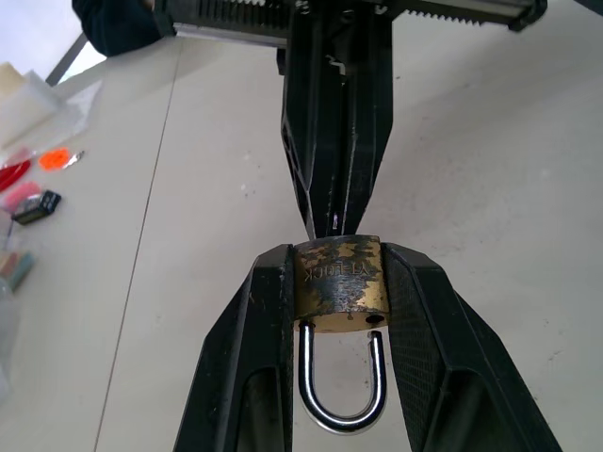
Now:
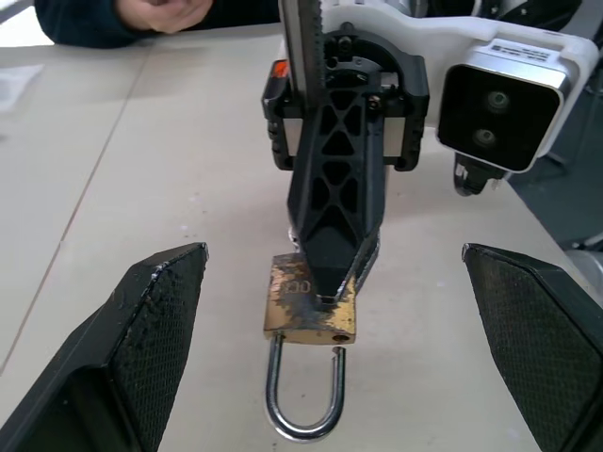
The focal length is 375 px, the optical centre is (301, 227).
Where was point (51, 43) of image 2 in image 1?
[104, 59]
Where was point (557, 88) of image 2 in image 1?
out of view
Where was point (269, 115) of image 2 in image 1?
moved
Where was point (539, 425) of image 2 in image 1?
on the gripper
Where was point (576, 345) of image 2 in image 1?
on the gripper
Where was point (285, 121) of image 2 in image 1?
moved
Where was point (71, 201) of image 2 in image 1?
[142, 190]
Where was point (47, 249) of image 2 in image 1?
[131, 237]
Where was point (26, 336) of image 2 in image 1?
[128, 316]
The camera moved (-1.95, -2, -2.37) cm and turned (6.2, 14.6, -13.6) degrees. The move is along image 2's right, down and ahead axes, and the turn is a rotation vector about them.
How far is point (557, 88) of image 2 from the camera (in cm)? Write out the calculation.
In image 1: out of view, so can't triangulate
Depth by eye ≈ 11.8 cm
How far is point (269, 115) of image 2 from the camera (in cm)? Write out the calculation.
In image 1: it moved, so can't triangulate
Depth by eye ≈ 13.6 cm
